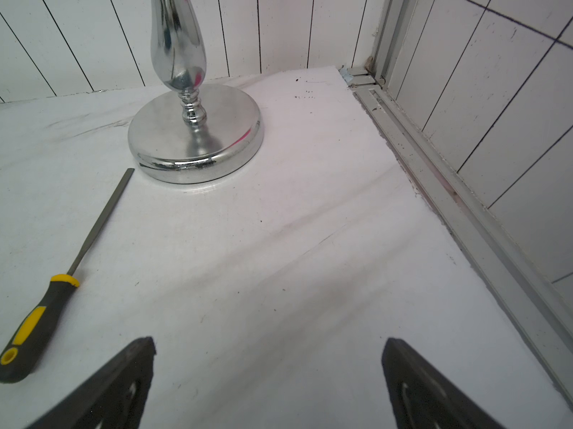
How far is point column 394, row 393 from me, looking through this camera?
107 millimeters

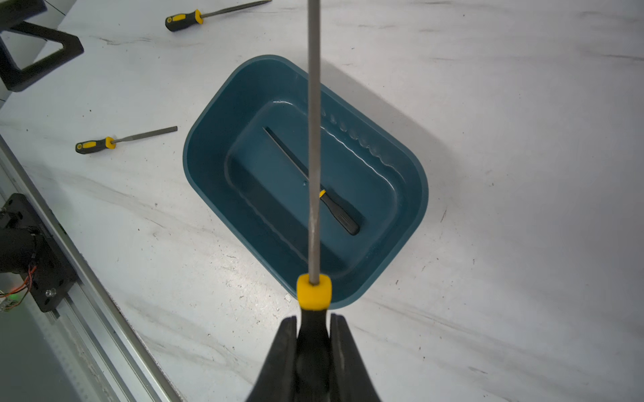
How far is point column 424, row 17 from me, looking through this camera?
283 millimeters

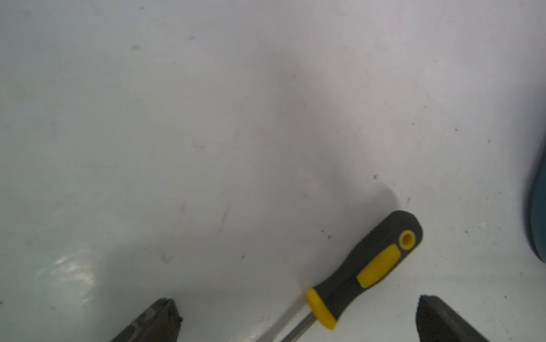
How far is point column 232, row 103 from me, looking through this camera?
102 millimeters

